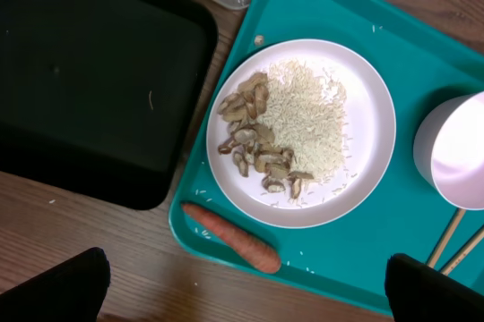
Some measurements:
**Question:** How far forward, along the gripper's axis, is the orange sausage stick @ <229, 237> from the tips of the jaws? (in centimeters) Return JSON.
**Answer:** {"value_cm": 16.7}

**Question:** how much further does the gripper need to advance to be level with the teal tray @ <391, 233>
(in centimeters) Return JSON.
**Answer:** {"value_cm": 20.2}

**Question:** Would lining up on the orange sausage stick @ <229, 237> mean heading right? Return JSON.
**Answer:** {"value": false}

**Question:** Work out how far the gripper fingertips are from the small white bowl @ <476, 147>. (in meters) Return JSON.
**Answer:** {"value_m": 0.341}

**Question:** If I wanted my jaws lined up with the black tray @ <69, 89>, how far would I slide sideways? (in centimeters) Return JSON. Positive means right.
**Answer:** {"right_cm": -16.6}

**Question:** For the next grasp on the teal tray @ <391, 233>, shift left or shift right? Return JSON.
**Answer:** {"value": "right"}

